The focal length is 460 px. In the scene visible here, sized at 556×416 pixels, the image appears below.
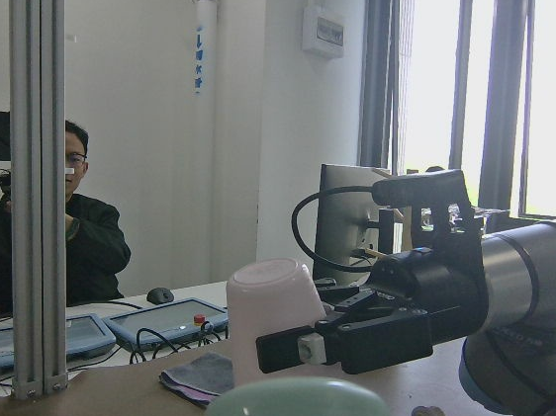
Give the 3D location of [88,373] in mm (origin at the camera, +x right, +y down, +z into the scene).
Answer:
(-290, 253, 690)

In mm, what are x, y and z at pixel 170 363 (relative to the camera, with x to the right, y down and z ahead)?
(-178, 257, 751)

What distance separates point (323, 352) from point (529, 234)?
8.42 inches

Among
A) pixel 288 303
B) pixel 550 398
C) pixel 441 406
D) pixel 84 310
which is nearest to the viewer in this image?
pixel 288 303

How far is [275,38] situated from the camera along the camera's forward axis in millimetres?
2624

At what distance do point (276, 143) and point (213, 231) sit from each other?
2.213 feet

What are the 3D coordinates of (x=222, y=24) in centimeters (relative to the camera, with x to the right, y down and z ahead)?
(-33.2, -109.2, 275.0)

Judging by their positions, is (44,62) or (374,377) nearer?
(44,62)

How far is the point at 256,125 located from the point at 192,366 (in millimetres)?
2010

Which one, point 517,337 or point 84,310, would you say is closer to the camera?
point 517,337

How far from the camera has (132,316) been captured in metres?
1.215

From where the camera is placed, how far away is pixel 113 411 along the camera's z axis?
1.947 ft

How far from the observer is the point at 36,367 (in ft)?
2.007

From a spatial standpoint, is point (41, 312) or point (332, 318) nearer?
point (332, 318)

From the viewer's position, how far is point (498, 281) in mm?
341

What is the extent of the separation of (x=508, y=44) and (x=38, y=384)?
116.29 inches

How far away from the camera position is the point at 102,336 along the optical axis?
1.054 m

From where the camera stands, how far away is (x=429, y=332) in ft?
0.912

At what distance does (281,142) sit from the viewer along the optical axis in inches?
107.06

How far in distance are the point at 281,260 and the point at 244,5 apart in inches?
102.81

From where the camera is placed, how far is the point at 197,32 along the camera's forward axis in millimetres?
2767

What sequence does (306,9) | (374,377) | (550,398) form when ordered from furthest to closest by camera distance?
(306,9) → (374,377) → (550,398)

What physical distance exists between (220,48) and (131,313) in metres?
1.975
